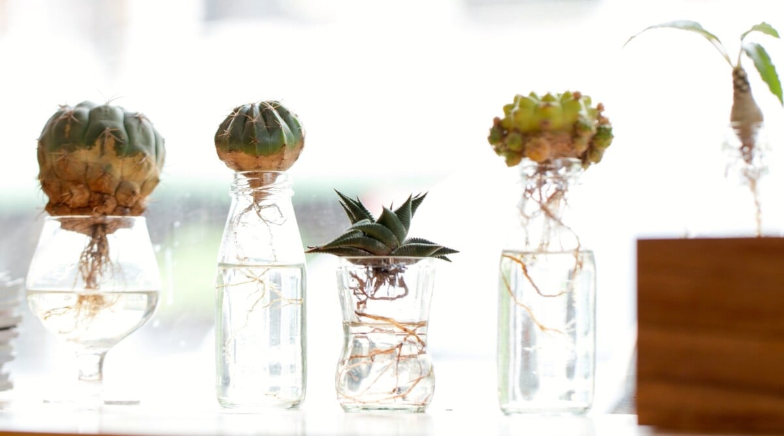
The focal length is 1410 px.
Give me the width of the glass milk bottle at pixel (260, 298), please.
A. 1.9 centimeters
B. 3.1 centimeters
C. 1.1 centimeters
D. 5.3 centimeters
D. 5.3 centimeters
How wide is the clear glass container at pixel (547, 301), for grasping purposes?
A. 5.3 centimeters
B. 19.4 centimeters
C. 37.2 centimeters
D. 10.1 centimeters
A. 5.3 centimeters
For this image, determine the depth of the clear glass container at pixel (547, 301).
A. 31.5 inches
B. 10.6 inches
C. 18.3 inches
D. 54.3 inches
A. 31.5 inches
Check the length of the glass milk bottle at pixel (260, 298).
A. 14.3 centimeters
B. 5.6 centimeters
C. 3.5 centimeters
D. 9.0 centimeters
A. 14.3 centimeters
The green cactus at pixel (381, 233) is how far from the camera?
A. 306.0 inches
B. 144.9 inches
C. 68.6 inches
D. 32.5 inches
D. 32.5 inches
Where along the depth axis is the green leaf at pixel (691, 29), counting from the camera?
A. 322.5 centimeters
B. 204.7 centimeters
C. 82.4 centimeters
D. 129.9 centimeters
C. 82.4 centimeters
